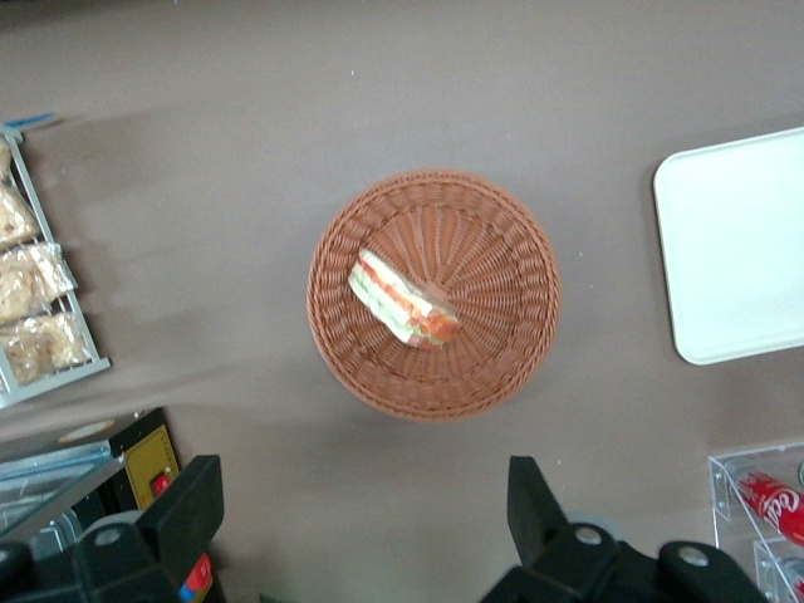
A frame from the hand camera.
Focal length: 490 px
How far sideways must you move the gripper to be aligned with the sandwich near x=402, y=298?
right 0.4 inches
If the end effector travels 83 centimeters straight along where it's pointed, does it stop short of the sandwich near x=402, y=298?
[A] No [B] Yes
[A] No
